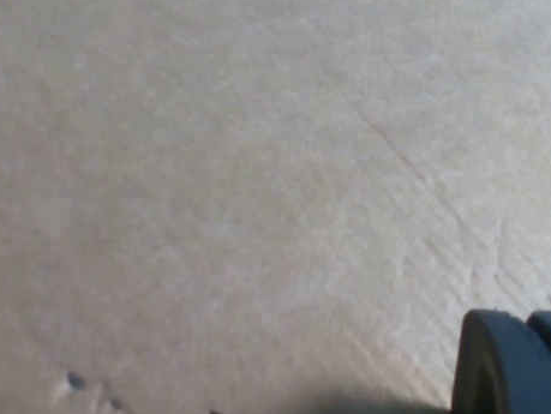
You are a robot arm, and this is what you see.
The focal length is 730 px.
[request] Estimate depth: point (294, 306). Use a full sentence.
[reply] Measured from the camera, point (294, 306) is 12.7 centimetres away.
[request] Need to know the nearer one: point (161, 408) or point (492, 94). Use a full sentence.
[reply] Comparing point (161, 408) with point (492, 94), the nearer to the camera is point (161, 408).
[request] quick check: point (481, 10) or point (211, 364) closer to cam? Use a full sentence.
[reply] When point (481, 10) and point (211, 364) are compared by distance to the camera, the closer is point (211, 364).
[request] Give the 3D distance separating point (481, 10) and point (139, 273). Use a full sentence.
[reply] The estimated distance from point (139, 273) to point (481, 10) is 14.8 centimetres.
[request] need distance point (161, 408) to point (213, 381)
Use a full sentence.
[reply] The actual distance between point (161, 408) and point (213, 381) is close to 1.0 centimetres.
